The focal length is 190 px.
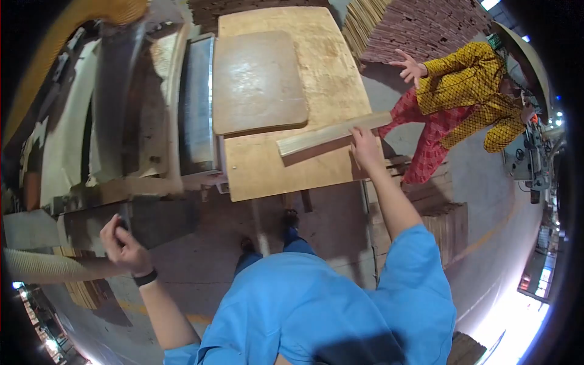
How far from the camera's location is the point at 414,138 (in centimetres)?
147.8

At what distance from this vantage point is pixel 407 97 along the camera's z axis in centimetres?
76.6

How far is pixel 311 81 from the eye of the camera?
2.191 feet

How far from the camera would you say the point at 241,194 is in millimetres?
637

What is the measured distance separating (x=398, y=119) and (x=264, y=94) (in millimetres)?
857

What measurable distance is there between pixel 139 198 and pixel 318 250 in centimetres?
137.8

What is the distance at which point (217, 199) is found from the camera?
4.527ft

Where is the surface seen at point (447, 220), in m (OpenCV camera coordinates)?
(1.439, 0.254, 1.205)

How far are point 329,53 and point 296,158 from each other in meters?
0.532

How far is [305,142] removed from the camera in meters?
0.603

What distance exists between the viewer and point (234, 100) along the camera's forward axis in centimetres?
62.0

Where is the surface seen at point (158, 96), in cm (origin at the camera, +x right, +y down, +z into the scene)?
(-42.7, -31.9, 45.5)

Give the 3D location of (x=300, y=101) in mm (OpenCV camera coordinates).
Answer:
(51, -335, 637)

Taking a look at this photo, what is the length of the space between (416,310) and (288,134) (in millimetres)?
640

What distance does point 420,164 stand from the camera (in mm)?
894

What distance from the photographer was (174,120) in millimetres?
505

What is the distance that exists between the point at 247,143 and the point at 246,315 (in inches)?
21.32

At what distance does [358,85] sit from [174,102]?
0.734 m
